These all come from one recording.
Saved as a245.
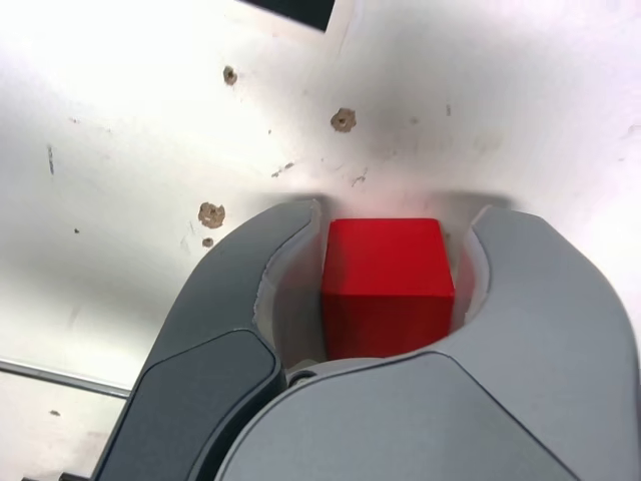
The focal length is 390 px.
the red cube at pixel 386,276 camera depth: 0.120m.
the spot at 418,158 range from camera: 0.130m.
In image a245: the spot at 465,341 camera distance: 0.064m.
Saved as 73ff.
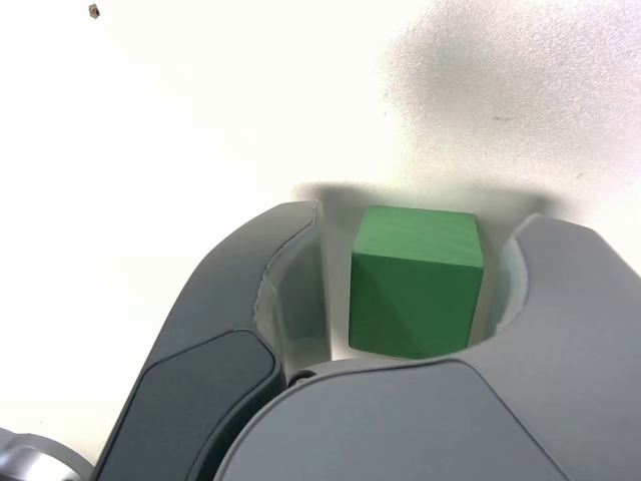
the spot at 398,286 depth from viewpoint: 0.120m.
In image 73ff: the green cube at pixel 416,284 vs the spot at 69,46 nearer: The green cube at pixel 416,284.
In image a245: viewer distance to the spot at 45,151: 0.145m.
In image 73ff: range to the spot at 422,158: 0.142m.
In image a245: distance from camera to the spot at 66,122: 0.136m.
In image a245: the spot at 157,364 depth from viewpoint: 0.072m.
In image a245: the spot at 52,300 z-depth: 0.198m.
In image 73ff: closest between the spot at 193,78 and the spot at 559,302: The spot at 559,302.
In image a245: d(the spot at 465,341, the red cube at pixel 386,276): 0.057m.
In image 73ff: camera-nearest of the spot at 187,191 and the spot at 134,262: The spot at 187,191.
